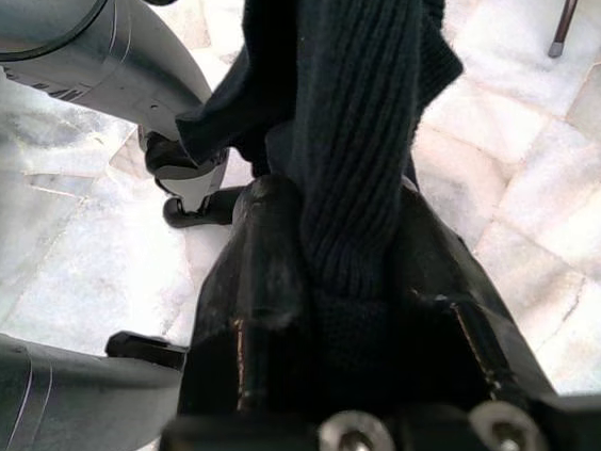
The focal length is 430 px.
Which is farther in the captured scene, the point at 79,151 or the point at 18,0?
the point at 79,151

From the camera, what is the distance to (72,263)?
0.790 m

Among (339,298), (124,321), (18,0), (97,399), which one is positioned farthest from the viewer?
(124,321)

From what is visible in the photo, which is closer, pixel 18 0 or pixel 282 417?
pixel 282 417

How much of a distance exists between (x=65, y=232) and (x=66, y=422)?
2.041 ft

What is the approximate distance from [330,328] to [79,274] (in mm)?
832

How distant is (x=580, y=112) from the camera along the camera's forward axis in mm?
852

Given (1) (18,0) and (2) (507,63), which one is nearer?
(1) (18,0)

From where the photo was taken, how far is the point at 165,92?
0.355 meters

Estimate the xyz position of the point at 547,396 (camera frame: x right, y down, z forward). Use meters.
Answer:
(0.039, 0.027, 0.068)

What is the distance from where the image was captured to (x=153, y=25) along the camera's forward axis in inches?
12.68

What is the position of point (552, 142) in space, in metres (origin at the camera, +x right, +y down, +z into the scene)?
(0.496, -0.164, 0.837)

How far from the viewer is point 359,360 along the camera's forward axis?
0.063 metres

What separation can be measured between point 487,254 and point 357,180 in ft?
2.622

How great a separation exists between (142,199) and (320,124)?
820mm

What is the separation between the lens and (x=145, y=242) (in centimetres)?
79.6

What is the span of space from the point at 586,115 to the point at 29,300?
112.6cm

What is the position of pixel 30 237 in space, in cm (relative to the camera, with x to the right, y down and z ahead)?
(-51.3, 2.2, 80.8)

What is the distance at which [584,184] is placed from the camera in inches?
31.92

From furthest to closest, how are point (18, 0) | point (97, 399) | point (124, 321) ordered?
1. point (124, 321)
2. point (97, 399)
3. point (18, 0)

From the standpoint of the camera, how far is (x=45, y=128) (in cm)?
87.0

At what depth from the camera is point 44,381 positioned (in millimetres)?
258

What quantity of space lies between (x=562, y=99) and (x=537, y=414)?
0.981m
